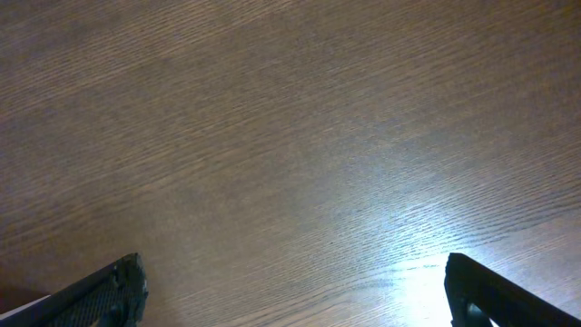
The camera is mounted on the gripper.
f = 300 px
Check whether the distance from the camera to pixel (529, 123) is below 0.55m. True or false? true
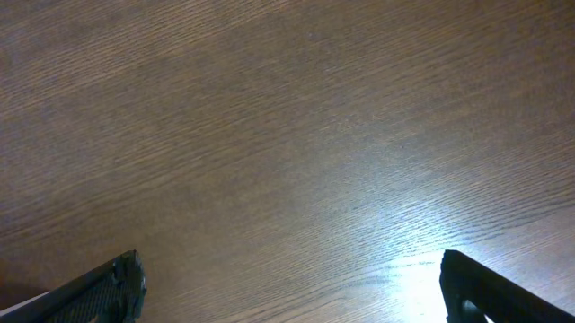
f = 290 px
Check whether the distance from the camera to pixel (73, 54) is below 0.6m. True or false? true
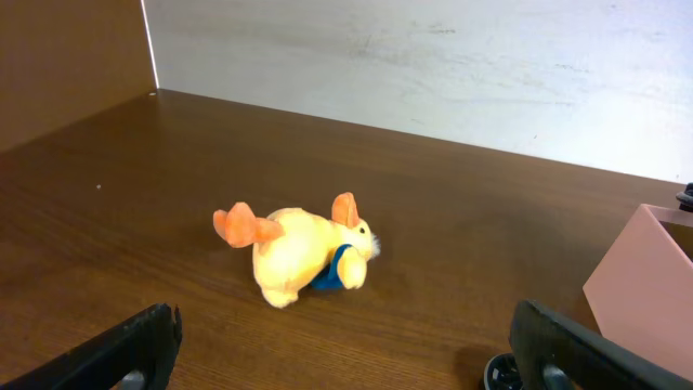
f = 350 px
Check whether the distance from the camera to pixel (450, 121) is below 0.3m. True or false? false
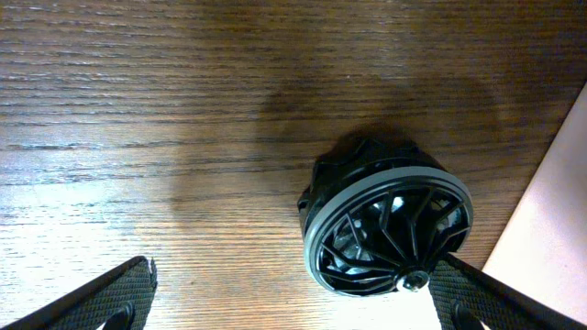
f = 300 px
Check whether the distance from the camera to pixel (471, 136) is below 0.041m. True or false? false
